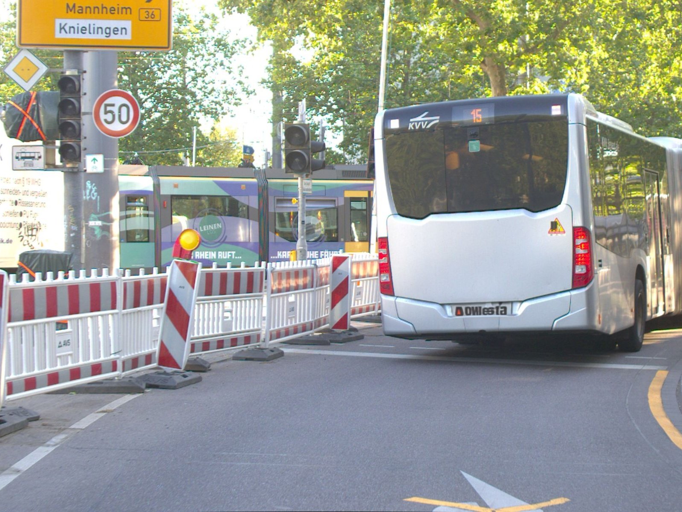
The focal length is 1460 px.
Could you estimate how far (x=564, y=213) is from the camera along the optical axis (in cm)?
1584

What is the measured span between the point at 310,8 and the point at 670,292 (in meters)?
11.1

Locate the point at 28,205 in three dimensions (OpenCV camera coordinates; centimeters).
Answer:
(-535, -86, 2489)

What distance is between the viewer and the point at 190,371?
13886mm

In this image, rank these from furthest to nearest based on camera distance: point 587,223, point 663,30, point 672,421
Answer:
point 663,30 > point 587,223 > point 672,421

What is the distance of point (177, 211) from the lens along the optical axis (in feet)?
128

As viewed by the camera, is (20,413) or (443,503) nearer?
(443,503)

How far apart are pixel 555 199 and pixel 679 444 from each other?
5336 millimetres

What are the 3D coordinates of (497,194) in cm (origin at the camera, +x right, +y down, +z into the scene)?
(172, -67, 1611)

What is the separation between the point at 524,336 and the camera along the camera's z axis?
1665cm

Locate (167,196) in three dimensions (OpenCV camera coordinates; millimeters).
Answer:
(-4632, -1588, 38867)

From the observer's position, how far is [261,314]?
17089 millimetres

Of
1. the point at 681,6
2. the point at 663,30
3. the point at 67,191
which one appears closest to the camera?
the point at 67,191

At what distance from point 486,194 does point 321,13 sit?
15.1 meters

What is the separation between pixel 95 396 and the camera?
13025 mm

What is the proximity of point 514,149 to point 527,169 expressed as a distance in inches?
10.5

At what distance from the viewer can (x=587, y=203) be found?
51.7 ft

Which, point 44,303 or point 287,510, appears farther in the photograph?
point 44,303

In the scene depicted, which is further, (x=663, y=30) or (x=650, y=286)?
(x=663, y=30)

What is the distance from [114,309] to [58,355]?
1.03 meters

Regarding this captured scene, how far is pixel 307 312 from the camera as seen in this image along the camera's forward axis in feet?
61.1

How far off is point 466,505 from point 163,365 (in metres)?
6.24

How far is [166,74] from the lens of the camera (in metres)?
70.9
